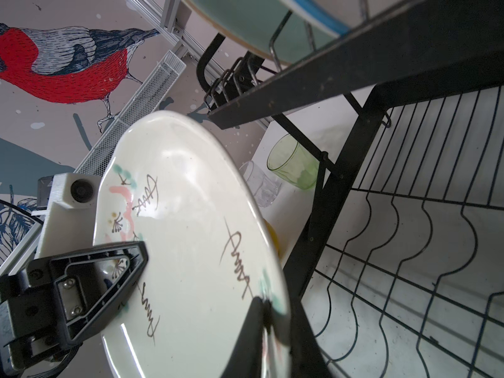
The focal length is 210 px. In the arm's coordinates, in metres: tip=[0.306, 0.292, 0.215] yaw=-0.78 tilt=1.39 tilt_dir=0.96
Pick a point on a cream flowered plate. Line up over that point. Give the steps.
Cream flowered plate: at (174, 197)
Spot straight below the gripper: (422, 371)
Error right in the picture ≈ -0.043 m
Error up in the picture ≈ 0.062 m
Picture right, in the arm's axes = (cos(yaw), sin(yaw)) = (cos(-0.78), sin(-0.78)) = (0.711, -0.703)
Picture up, in the arm's axes = (-sin(yaw), cos(yaw)) = (0.703, 0.711)
Move = error right × picture right + error up × picture up = -0.043 × (0.711, -0.703) + 0.062 × (0.703, 0.711) = (0.013, 0.074) m
Target = tip + move = (0.306, 0.292) + (0.013, 0.074) = (0.319, 0.366) m
Length of the move = √(0.013² + 0.074²) = 0.075 m
Lined up to begin with (within 0.02 m)? 0.075 ≥ 0.02, so no
